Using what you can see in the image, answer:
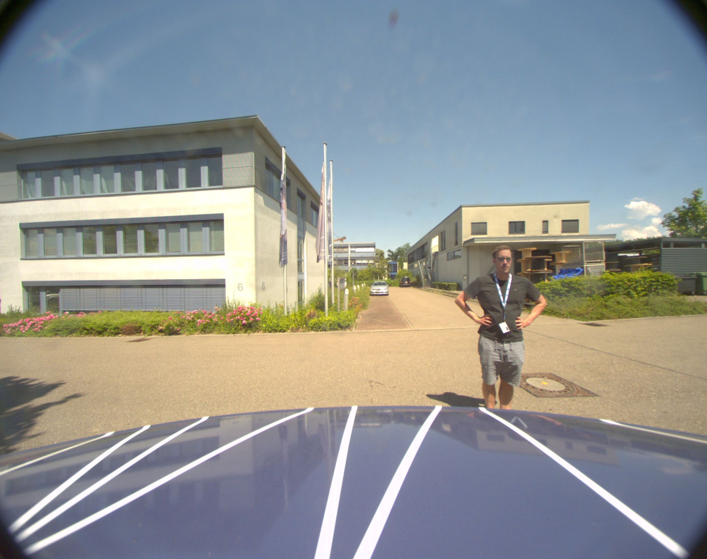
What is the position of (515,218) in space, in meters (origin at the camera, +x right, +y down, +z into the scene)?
(16.76, -6.60, 25.88)

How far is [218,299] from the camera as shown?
40.5 feet

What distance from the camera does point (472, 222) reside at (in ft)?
86.0

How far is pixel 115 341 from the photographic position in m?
8.55

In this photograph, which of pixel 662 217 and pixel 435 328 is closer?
pixel 435 328

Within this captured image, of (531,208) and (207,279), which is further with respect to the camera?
(531,208)

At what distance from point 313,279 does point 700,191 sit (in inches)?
1257

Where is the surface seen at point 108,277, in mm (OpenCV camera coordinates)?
(-12953, -274, 13048)

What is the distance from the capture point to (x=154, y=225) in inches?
503

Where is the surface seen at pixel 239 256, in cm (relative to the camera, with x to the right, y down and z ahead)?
(-557, -125, 1203)

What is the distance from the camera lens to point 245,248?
1193 centimetres

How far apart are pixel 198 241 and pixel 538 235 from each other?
30.1m

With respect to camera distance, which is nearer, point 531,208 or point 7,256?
point 7,256

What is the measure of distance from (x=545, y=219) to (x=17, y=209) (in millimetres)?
40226

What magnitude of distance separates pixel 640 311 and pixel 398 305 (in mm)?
9789

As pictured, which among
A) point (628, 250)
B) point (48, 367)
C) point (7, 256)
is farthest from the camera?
point (628, 250)

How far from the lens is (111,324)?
29.4ft

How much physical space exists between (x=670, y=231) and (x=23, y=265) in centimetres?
4596

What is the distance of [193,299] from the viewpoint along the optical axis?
1253cm

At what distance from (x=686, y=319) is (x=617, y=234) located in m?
20.0

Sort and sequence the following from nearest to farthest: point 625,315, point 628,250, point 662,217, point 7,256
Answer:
point 625,315 < point 7,256 < point 628,250 < point 662,217

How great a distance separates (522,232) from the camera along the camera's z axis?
85.0 ft

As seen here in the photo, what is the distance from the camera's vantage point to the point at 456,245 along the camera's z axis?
28.5m
